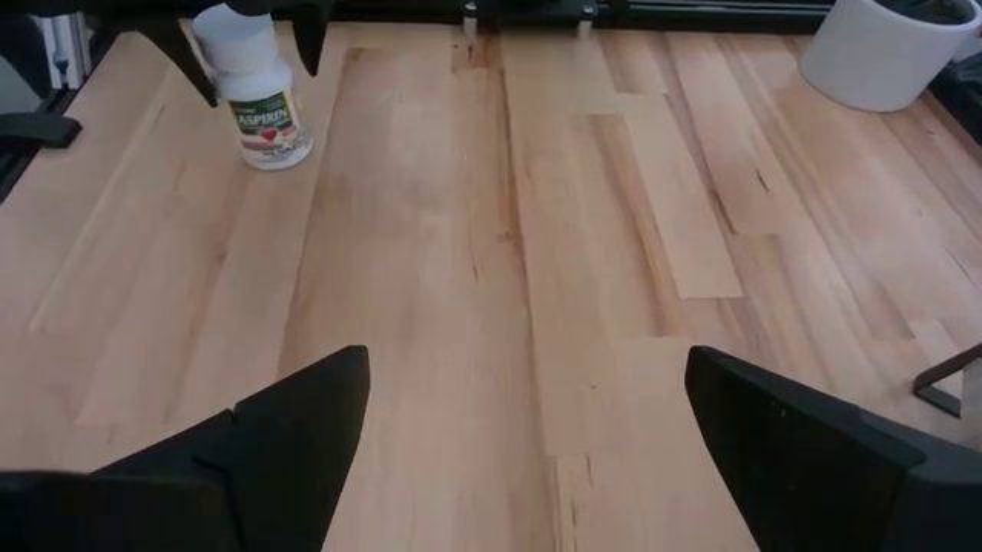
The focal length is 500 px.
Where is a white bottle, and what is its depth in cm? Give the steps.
Position in the image: (237, 37)
Edges: (222, 98), (291, 71)
Span in the image = √((291 - 222)² + (98 - 71)²) = 74 px
Physical span ≈ 4.4 cm
Distance = focal length · physical span / span in the image = 500 · 4.4 / 74 = 29.7 cm
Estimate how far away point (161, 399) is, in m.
0.25
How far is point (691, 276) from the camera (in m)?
0.31
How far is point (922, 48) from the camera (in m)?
0.38
